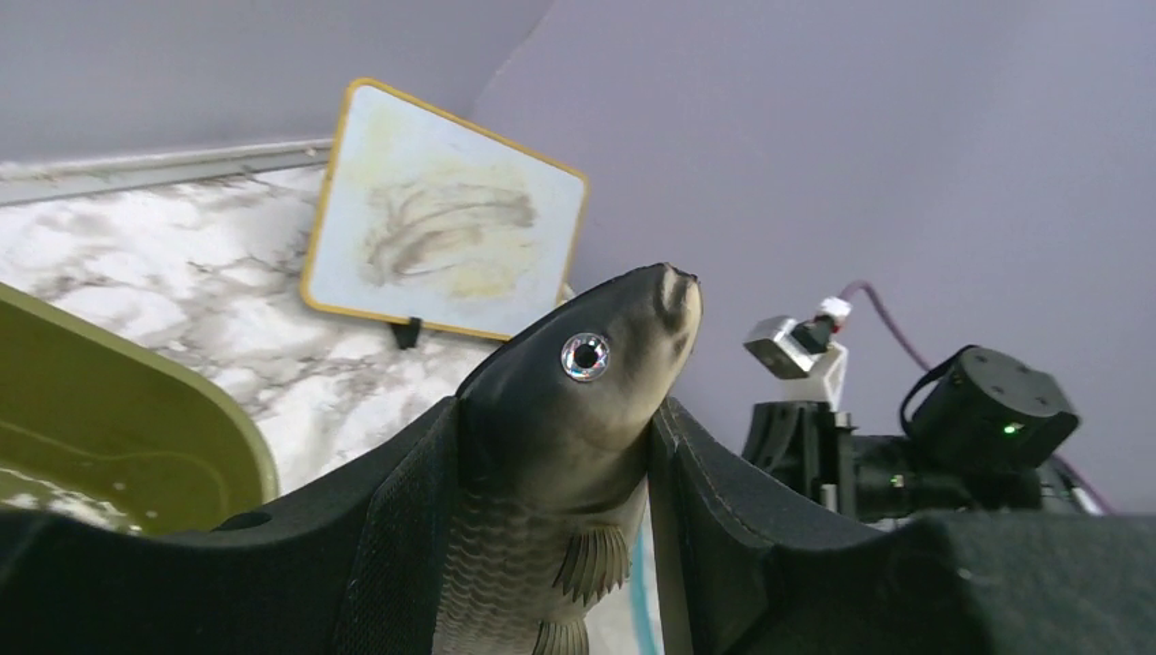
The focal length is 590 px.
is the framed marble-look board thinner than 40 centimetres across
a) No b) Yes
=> b)
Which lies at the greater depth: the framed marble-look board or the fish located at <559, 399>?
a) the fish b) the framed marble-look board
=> b)
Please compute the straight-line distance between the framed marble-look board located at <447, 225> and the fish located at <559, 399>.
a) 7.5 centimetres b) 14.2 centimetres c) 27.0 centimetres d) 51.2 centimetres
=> d)
